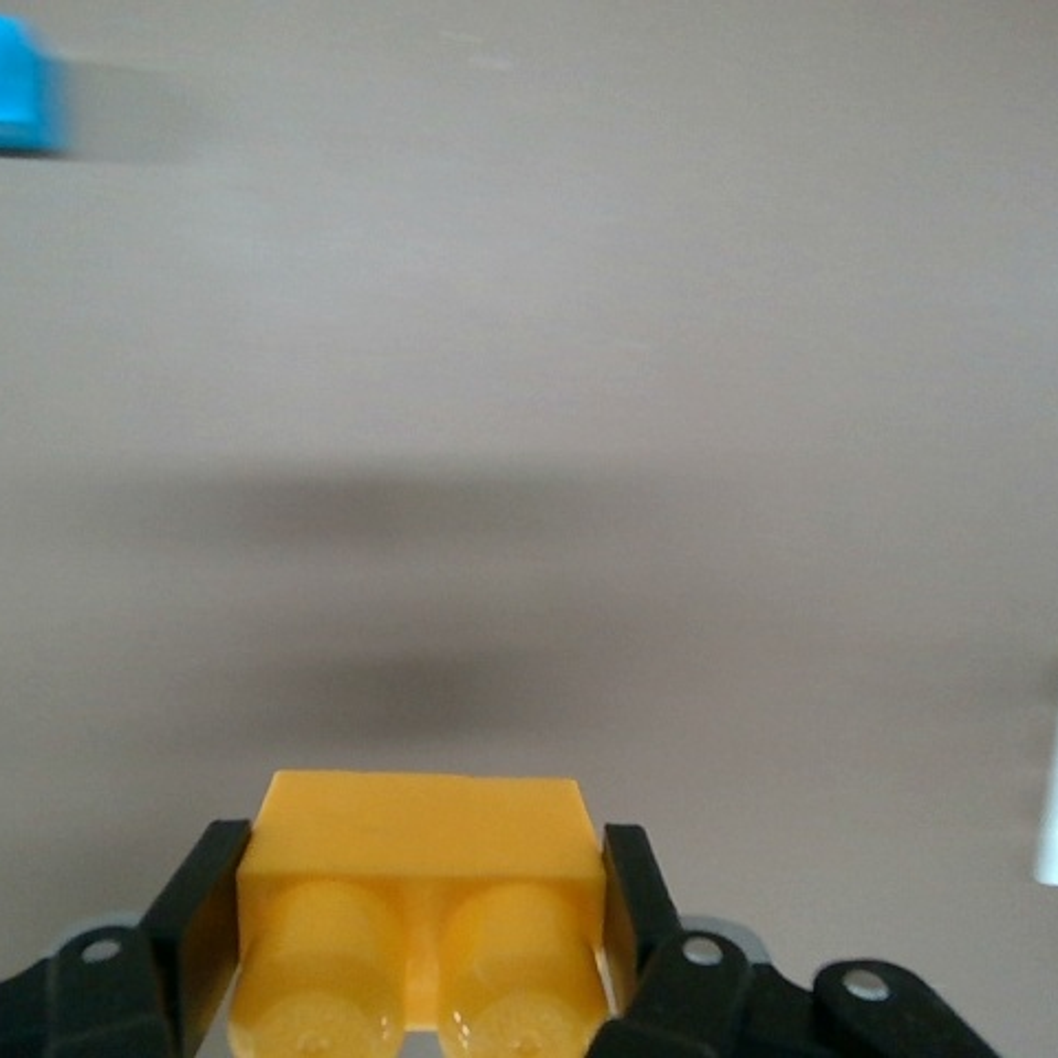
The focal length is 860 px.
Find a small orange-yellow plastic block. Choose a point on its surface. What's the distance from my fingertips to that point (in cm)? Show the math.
Where the fingertips would meet: pixel (427, 861), depth ≈ 16.4 cm
Small orange-yellow plastic block: pixel (413, 902), depth ≈ 14.2 cm
Ahead = object depth - fingertip depth = 14.2 - 16.4 = -2.2 cm
Right of the fingertips ≈ -0.1 cm
Down from the fingertips ≈ -0.2 cm
Distance = sqrt(ahead^2 + right^2 + down^2) = sqrt((-2.2)^2 + (-0.1)^2 + (-0.2)^2) = 2.2 cm
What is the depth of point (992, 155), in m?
0.35
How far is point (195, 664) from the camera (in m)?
0.35
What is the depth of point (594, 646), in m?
0.38
